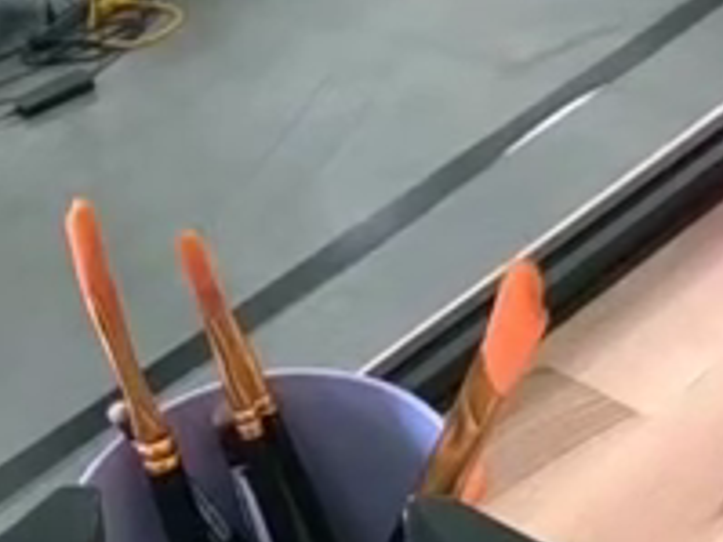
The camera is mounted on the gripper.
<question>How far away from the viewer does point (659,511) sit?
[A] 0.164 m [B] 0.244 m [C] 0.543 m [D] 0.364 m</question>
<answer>D</answer>
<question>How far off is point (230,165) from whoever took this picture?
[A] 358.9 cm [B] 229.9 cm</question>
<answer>B</answer>
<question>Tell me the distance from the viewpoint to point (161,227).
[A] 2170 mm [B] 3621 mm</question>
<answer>A</answer>
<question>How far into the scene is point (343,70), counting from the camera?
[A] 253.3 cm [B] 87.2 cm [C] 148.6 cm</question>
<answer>A</answer>
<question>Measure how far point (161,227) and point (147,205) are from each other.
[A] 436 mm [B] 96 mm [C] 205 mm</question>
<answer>B</answer>
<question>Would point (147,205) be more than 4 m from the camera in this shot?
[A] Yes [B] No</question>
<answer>B</answer>
